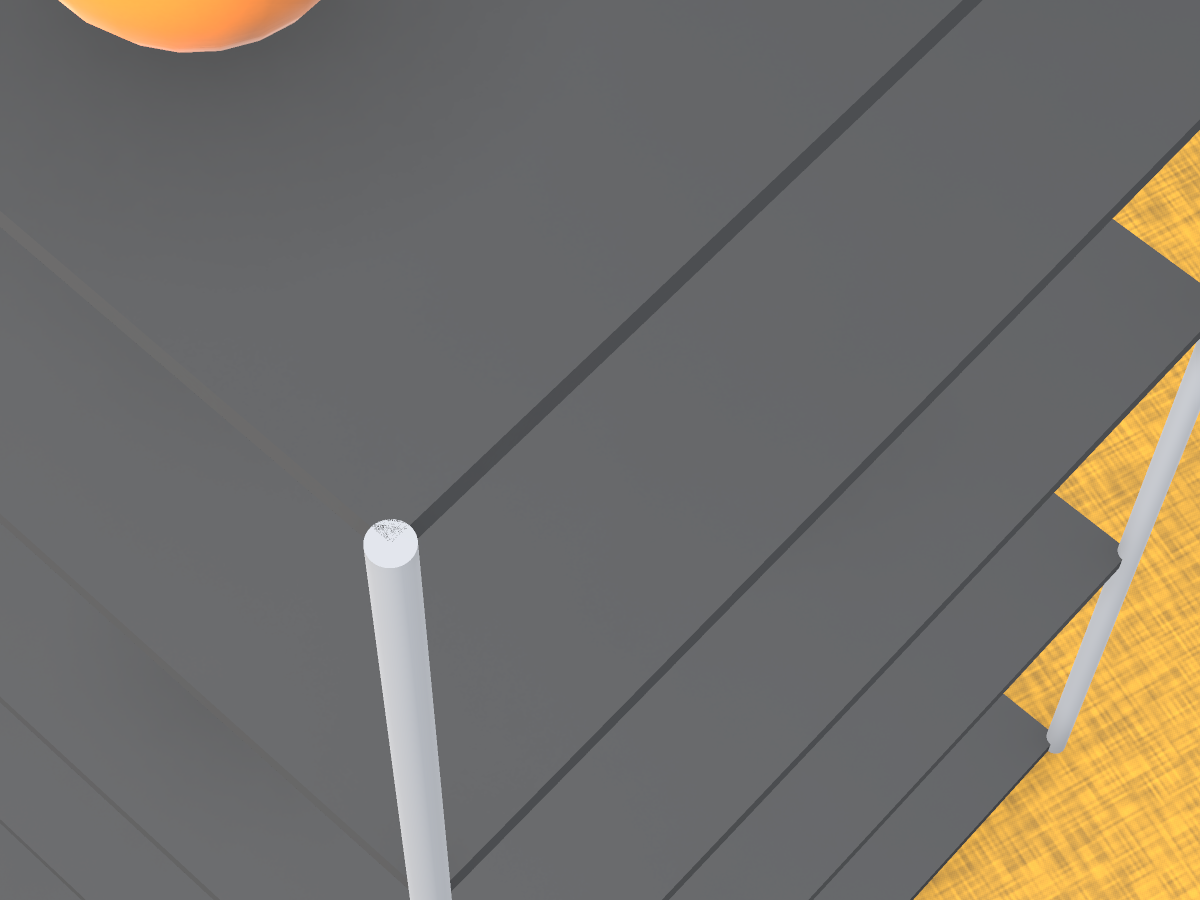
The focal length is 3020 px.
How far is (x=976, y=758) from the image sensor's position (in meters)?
1.125

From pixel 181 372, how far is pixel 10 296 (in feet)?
0.657

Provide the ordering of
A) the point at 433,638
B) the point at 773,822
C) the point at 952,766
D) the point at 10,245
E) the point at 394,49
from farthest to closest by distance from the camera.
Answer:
the point at 952,766
the point at 773,822
the point at 10,245
the point at 433,638
the point at 394,49

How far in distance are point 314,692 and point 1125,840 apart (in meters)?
0.576

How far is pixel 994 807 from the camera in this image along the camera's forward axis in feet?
3.669

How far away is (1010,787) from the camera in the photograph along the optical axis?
3.674 feet

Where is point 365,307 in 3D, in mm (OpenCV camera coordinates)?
(-36, -22, 466)

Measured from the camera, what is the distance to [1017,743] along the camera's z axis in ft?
3.700

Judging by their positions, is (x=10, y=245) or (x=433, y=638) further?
(x=10, y=245)

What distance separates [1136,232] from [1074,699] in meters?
0.242

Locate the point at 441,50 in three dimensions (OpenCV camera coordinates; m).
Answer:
(-0.026, -0.065, 0.489)

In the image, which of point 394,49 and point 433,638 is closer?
point 394,49

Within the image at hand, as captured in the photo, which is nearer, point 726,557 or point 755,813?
point 726,557

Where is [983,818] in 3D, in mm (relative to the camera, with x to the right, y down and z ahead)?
(142, 136, 1114)

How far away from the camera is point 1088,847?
3.667 feet

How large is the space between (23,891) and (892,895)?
1.037 feet

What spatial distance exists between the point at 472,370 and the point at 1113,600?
1.920ft

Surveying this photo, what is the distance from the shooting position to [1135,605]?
3.817 feet

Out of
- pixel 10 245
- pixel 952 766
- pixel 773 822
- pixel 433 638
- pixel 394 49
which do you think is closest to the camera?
pixel 394 49

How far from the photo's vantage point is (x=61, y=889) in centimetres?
109.7

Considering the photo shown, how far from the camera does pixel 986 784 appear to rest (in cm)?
112.0

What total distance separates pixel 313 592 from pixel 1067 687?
518 millimetres

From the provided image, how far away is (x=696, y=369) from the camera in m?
0.646
